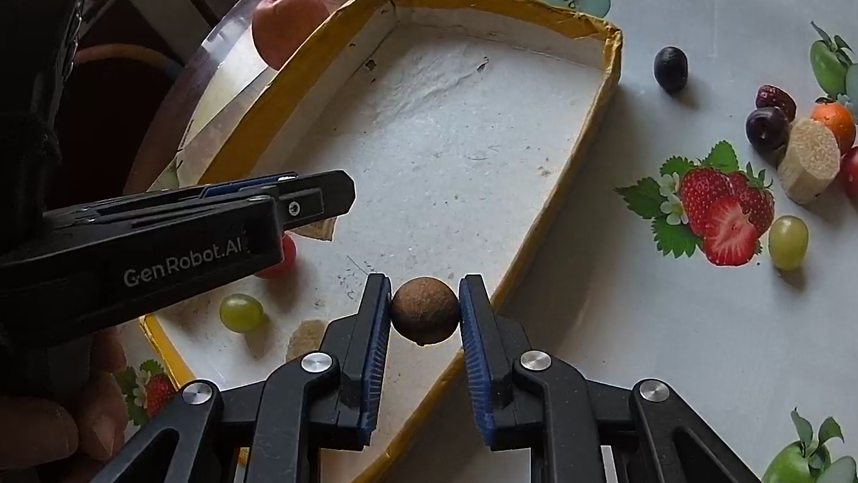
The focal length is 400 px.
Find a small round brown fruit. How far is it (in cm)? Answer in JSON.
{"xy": [423, 309], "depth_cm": 11.1}
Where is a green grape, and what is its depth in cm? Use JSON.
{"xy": [240, 311], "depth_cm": 20.0}
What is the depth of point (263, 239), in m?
0.097
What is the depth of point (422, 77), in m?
0.268
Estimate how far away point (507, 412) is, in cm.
6.9
